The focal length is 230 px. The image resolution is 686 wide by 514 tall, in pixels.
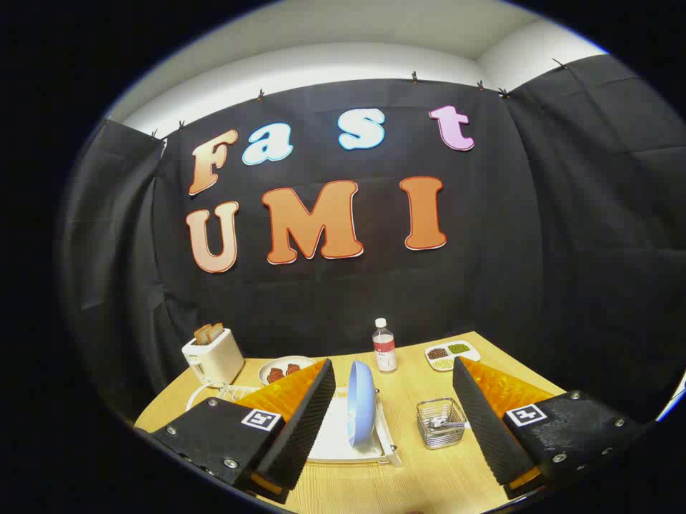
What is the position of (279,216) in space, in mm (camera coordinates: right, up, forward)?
(-225, 160, 789)

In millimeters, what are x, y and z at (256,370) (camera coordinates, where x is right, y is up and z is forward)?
(-310, -419, 654)

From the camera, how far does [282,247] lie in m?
0.80

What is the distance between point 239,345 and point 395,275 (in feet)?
2.40

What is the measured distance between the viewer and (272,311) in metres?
0.83

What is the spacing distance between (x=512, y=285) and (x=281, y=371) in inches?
35.17

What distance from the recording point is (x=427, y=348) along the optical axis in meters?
0.64

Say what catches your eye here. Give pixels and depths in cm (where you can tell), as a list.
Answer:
- bottle [384, 346]: 55.2 cm
- plate [360, 403]
- basket [441, 422]: 30.0 cm

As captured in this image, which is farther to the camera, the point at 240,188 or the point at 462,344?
the point at 240,188

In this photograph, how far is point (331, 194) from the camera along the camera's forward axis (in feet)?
2.53

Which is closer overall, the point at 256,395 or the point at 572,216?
the point at 256,395

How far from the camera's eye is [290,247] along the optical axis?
0.80 meters

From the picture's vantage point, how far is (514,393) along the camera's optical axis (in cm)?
6.8

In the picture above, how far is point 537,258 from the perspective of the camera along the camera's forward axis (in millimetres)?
687

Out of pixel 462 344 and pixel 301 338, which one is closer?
pixel 462 344

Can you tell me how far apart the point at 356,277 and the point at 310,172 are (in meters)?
0.45

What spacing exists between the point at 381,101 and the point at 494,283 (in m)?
0.96

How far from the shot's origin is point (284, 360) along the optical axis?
68.7 centimetres
